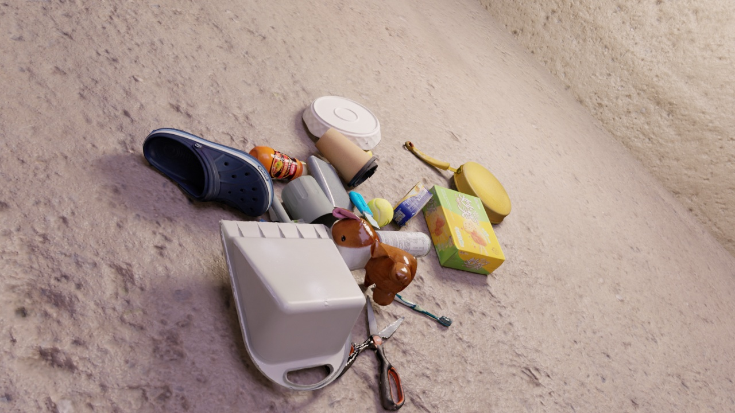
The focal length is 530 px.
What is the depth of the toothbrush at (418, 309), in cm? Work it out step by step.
Edge pixels: (394, 296), (451, 324)
Real size across the line of sight ≈ 13.0 cm
Size in pixels = sqrt((451 - 394)^2 + (324 - 296)^2) = 64 px
Distance from the camera = focal length * real size / size in pixels = 530 * 13.0 / 64 = 107.7 cm
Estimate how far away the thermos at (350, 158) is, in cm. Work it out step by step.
Edge pixels: (328, 129), (367, 178)
Real size across the line of sight ≈ 14.6 cm
Size in pixels = sqrt((367 - 328)^2 + (178 - 129)^2) = 63 px
Distance from the camera = focal length * real size / size in pixels = 530 * 14.6 / 63 = 122.8 cm
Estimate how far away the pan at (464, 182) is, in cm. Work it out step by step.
Edge pixels: (408, 141), (500, 222)
Real size across the line of sight ≈ 35.1 cm
Size in pixels = sqrt((500 - 408)^2 + (222 - 141)^2) = 123 px
Distance from the camera = focal length * real size / size in pixels = 530 * 35.1 / 123 = 151.2 cm
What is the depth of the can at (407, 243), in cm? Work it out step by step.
Edge pixels: (380, 241), (431, 243)
Real size across the line of sight ≈ 11.2 cm
Size in pixels = sqrt((431 - 380)^2 + (243 - 241)^2) = 51 px
Distance from the camera = focal length * real size / size in pixels = 530 * 11.2 / 51 = 116.4 cm
